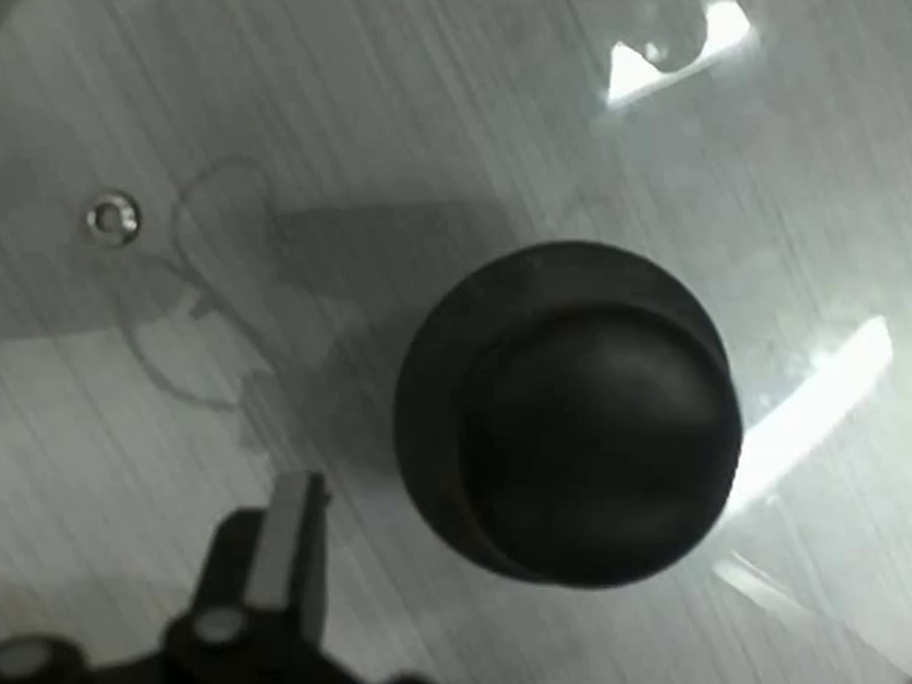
Operator: Measured side to side, is the black knob larger than 10cm? True or false?
Robot: false
Operator: Find the distance between the black knob and the camera.
Robot: roughly 16.2cm
Operator: How far is the lid @ x=343, y=71 from where the picture was taken?
Robot: roughly 20.8cm
